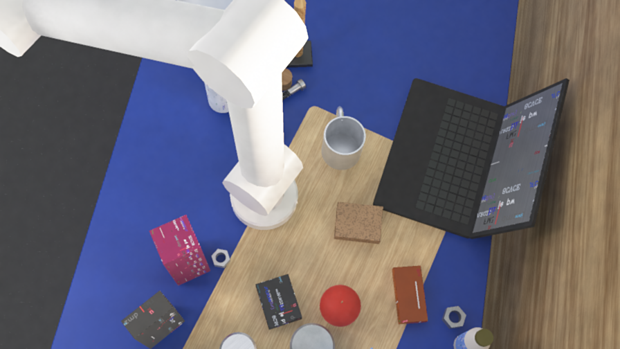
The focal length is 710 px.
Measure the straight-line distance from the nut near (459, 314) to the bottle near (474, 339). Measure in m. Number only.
0.12
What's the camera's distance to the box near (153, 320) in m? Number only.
1.21
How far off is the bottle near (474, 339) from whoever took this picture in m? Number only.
1.27
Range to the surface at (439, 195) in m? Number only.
1.47
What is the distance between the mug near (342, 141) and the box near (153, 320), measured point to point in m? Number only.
0.55
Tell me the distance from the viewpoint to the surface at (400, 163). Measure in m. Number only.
1.49
